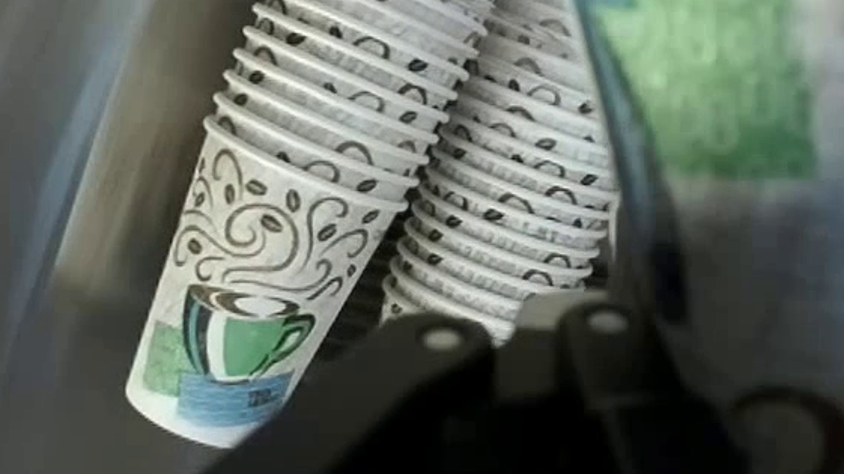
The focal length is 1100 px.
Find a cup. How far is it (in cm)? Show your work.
Location: (277, 237)
Opposite edges: (183, 435), (301, 171)
Apparent size = sqrt((301 - 183)^2 + (435 - 171)^2) = 289 px
Actual size ≈ 11.3 cm
Depth = focal length * actual size / apparent size = 1100 * 11.3 / 289 = 43.0 cm
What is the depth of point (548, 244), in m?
0.472
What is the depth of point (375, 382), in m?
0.113
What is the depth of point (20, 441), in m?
0.501
